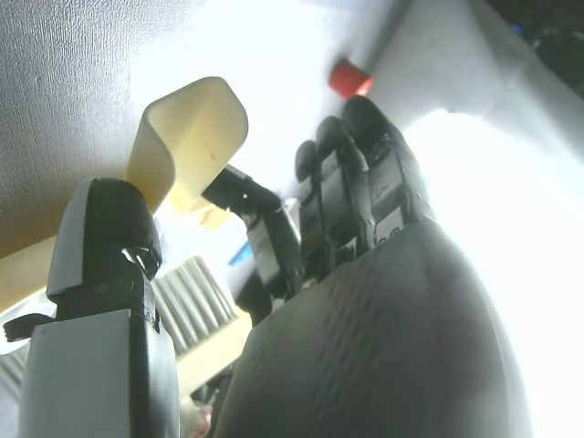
measured depth of the spot at pixel (85, 102) (centimetres) = 12.5
depth of the spot at pixel (436, 50) (centimetres) = 29.5
d(the spot at pixel (504, 85), the spot at pixel (85, 102)) (centimetres) = 32.4
d(the spot at pixel (436, 50), the spot at pixel (317, 72)) (centimetres) = 13.2
the spot at pixel (486, 111) to the spot at pixel (283, 74) dist (centimetres) = 20.3
